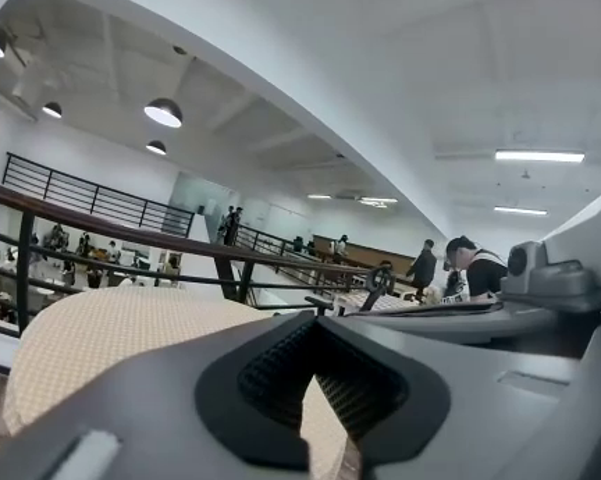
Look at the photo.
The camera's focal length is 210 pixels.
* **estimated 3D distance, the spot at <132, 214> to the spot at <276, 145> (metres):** 5.34
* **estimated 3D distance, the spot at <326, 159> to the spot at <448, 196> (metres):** 4.00
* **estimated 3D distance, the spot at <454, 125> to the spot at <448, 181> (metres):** 2.34
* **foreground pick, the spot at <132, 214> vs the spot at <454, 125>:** spot at <454, 125>
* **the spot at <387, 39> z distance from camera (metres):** 1.86
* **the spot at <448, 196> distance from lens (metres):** 5.34
